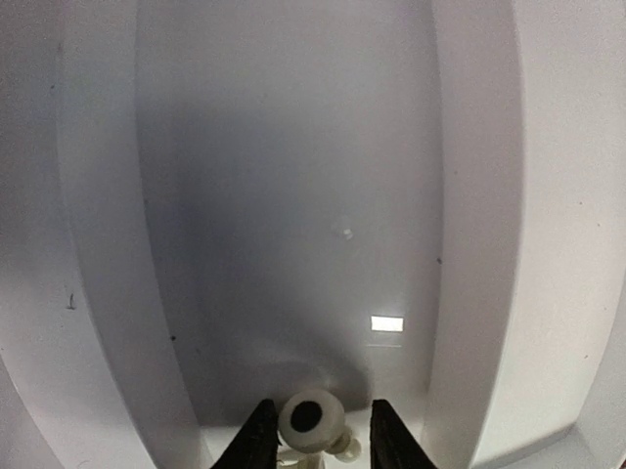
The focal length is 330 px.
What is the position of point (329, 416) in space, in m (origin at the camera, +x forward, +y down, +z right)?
(0.085, 0.049, 0.002)

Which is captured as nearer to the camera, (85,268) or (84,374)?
(85,268)

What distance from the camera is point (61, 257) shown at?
0.241ft

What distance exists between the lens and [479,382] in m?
0.076

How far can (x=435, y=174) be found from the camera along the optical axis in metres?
0.082

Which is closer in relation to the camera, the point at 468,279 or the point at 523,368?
the point at 468,279

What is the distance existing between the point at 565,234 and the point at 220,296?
11.2 centimetres

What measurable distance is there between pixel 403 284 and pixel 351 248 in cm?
1.8

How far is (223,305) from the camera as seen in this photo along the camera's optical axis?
8.3 centimetres

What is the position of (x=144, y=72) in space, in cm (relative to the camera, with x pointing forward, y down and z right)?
(6.5, -4.2, -4.4)

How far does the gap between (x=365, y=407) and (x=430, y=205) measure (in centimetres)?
6.7

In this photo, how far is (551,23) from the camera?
0.073 metres

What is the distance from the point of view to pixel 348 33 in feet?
0.228

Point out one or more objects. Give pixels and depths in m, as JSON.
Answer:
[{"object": "white tray", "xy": [293, 195], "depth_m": 0.078}]

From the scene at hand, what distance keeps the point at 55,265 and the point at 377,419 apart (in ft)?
0.336

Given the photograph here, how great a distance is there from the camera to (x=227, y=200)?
0.077 metres

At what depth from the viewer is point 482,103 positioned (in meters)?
0.064

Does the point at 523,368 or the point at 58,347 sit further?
the point at 523,368
